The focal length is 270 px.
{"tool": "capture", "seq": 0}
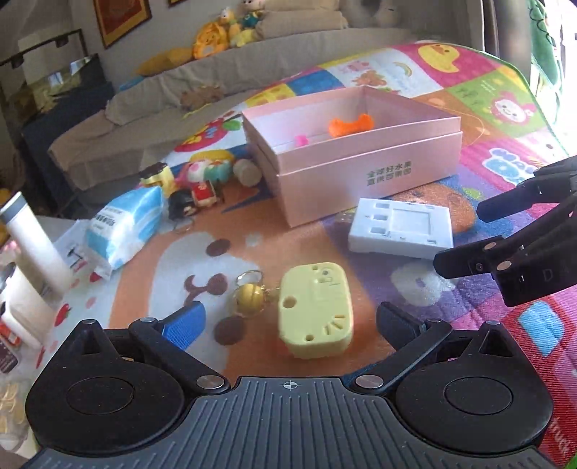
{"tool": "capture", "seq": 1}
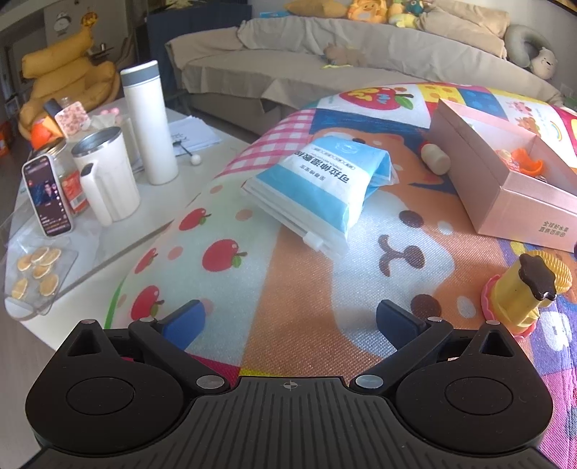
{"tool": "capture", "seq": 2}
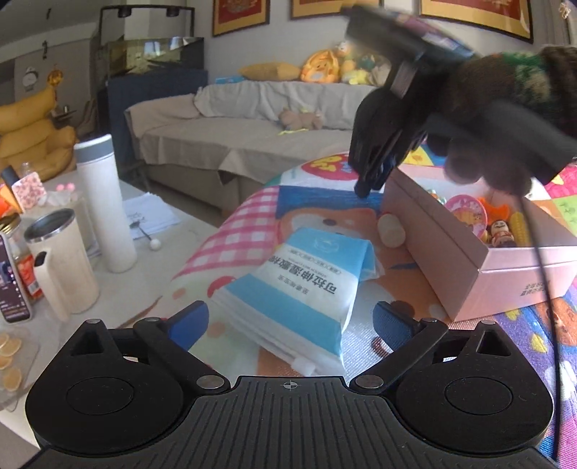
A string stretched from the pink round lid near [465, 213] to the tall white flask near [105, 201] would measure 48.7 cm.
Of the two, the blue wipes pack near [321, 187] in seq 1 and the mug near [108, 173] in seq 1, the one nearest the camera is the blue wipes pack.
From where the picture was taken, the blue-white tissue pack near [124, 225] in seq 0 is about 23.0 cm away.
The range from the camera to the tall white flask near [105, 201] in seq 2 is 34.2 cm.
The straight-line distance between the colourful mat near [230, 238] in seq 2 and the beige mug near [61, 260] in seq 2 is 24.0 cm.
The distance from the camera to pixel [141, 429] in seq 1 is 4.1 cm.
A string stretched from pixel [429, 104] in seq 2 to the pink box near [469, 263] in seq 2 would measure 12.5 cm.
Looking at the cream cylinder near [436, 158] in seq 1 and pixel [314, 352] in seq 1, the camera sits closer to pixel [314, 352] in seq 1.
